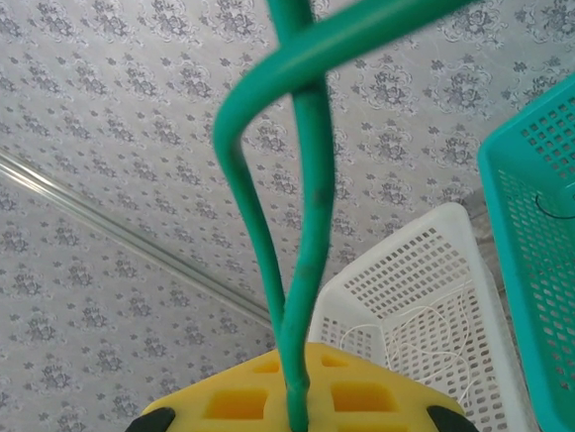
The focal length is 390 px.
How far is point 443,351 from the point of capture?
45.9cm

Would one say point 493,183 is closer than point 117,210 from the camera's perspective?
Yes

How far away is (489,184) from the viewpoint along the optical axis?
407mm

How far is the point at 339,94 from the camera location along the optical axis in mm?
492

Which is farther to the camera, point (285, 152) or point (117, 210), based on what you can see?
point (117, 210)

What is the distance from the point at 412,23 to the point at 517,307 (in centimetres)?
33.1

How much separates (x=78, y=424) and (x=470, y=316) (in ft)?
2.117

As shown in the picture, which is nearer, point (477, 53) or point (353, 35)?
point (353, 35)

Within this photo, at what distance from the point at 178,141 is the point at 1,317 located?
0.429 metres

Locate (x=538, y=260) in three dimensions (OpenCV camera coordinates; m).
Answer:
(0.230, 0.040, 0.346)

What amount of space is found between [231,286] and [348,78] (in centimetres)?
58.8

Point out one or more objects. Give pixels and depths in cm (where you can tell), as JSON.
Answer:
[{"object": "green cable", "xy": [309, 207]}, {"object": "white basket", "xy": [423, 267], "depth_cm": 50.2}]

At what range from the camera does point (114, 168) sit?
0.714 metres

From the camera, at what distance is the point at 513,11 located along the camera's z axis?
378 mm

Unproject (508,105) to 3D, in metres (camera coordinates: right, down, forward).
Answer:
(0.259, -0.130, 0.446)

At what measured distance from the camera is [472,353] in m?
0.425

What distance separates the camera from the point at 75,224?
31.45 inches

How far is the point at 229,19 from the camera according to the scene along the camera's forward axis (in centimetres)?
46.0
